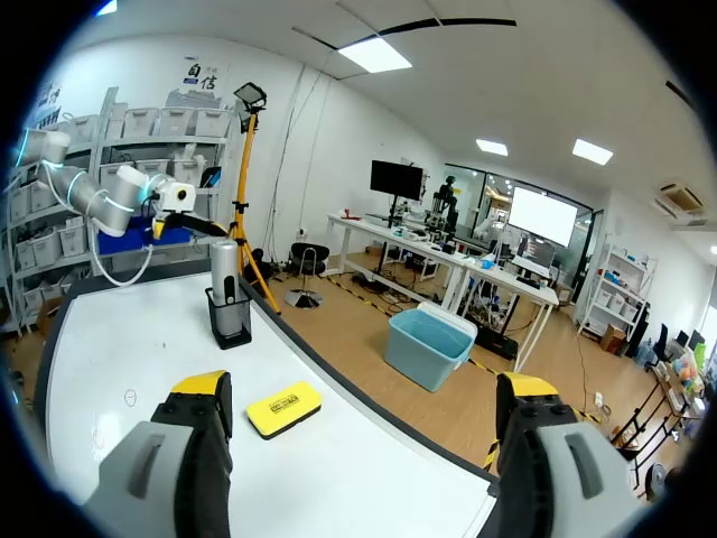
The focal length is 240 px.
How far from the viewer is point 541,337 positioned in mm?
2249

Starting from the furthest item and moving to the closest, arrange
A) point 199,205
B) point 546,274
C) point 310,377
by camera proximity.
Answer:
1. point 199,205
2. point 546,274
3. point 310,377

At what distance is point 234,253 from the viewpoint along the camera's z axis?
0.349 meters

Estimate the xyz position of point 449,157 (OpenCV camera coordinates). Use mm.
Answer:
(2164, -2960, 5185)

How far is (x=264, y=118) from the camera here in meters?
1.990

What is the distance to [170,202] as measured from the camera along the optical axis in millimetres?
359

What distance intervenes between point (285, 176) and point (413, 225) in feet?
5.538

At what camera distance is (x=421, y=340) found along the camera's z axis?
1.705m

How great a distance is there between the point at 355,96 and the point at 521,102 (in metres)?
2.276

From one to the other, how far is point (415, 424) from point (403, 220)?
2557mm

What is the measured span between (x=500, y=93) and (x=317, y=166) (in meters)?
2.516

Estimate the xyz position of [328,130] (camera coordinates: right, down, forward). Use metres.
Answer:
(-0.465, -1.881, 2.658)

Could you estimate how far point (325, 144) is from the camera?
272.1 centimetres

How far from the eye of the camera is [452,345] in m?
1.559

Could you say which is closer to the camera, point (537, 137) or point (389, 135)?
point (537, 137)

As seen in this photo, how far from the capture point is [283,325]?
0.501 meters

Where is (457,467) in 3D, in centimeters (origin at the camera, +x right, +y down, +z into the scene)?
(13.3, 27.5, 23.1)

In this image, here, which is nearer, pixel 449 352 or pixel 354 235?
pixel 449 352

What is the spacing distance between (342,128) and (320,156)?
55.0 centimetres

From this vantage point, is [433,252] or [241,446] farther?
[433,252]

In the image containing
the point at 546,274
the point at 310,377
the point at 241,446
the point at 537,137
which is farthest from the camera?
the point at 537,137

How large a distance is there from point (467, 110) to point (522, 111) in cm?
87.8

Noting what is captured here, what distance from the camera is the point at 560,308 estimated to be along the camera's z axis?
3.431 metres
